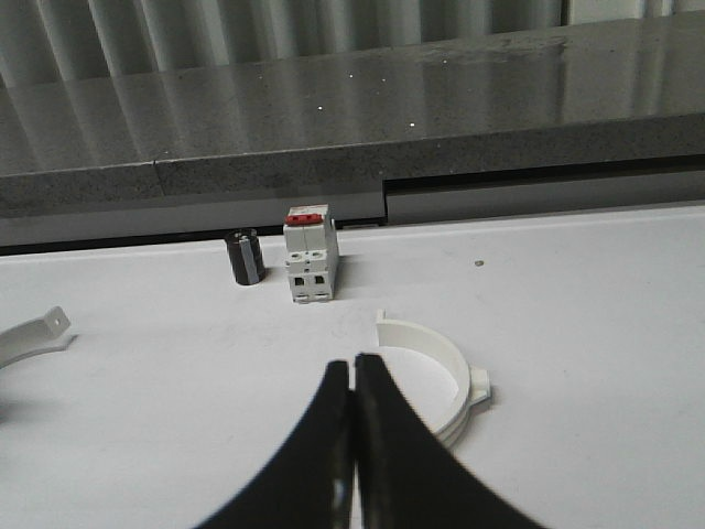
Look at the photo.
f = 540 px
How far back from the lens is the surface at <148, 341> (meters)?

0.447 meters

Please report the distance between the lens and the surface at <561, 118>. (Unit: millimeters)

519 millimeters

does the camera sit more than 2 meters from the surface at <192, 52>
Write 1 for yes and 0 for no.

0

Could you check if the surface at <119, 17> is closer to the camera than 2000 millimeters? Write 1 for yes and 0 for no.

1

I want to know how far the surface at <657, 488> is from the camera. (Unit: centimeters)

27.8 centimeters

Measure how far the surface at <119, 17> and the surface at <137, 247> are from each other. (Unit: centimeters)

67.0 centimeters

